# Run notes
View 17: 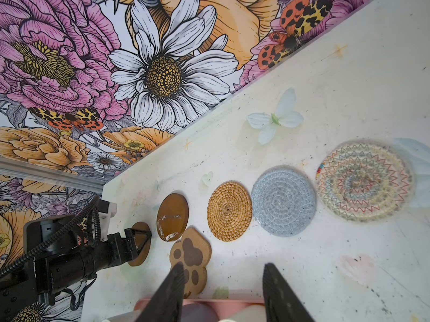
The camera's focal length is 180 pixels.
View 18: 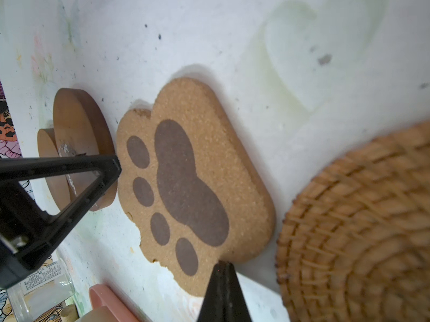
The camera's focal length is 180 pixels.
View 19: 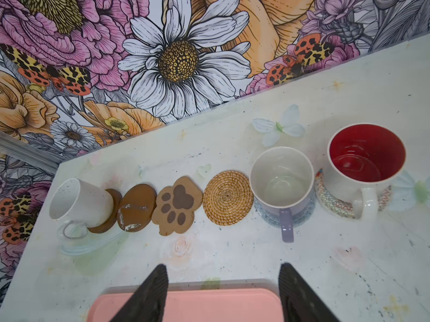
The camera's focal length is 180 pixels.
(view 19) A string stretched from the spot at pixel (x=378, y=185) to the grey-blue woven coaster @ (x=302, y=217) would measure 116 millimetres.
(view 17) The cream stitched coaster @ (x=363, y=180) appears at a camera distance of 228 millimetres.
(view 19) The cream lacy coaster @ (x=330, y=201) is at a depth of 280 millimetres.
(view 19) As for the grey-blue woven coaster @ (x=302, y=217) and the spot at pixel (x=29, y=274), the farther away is the spot at pixel (x=29, y=274).
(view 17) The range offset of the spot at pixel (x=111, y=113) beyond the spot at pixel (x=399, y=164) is 296 millimetres.
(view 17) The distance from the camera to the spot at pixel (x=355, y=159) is 243 millimetres.
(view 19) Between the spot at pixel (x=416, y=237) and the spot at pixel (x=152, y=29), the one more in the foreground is the spot at pixel (x=416, y=237).
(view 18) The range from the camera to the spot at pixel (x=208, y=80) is 84 millimetres.
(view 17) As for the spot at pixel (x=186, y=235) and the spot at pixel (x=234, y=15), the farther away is the spot at pixel (x=186, y=235).
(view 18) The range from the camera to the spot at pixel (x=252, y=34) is 69 millimetres.
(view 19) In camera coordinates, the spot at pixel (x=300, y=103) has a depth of 397 millimetres.
